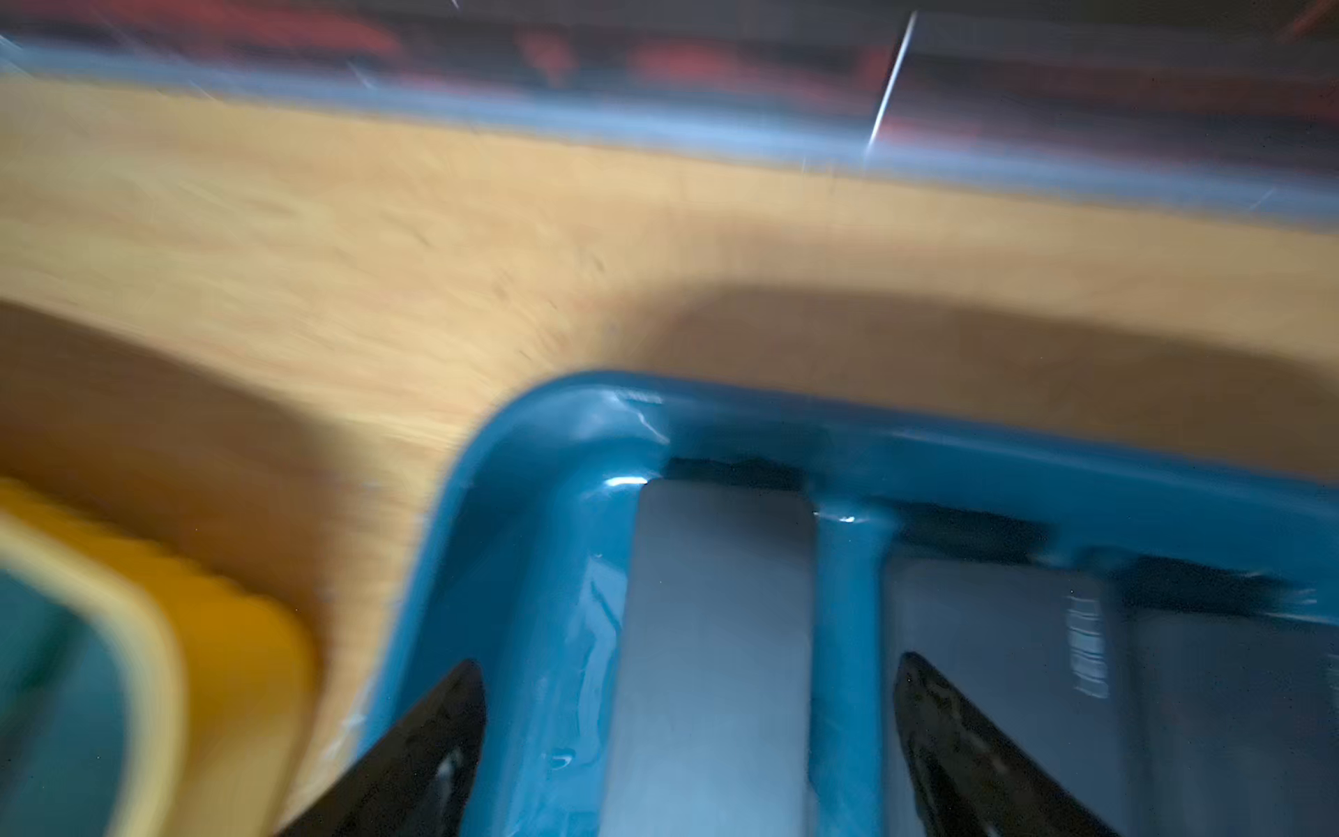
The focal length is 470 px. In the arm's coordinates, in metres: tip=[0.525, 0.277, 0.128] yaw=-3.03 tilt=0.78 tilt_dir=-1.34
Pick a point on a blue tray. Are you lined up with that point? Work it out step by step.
Blue tray: at (943, 448)
Where the gripper would land if it went straight down: (712, 641)
Offset right in the picture ≈ 0.068 m
Offset up in the picture ≈ 0.054 m
Picture right, in the arm's axes = (cos(yaw), sin(yaw)) = (cos(-3.03), sin(-3.03)) = (-0.994, -0.111)
Picture up, in the arm's axes = (-sin(yaw), cos(yaw)) = (0.111, -0.994)
Move = offset right · picture right + offset up · picture up = 0.068 · (-0.994, -0.111) + 0.054 · (0.111, -0.994) = (-0.062, -0.061) m
Target = tip + move = (0.525, 0.277) + (-0.062, -0.061) = (0.463, 0.216) m
Length of the move = √((-0.062)² + (-0.061)²) = 0.087 m
Lined up (within 0.02 m)? 0.087 ≥ 0.02, so no
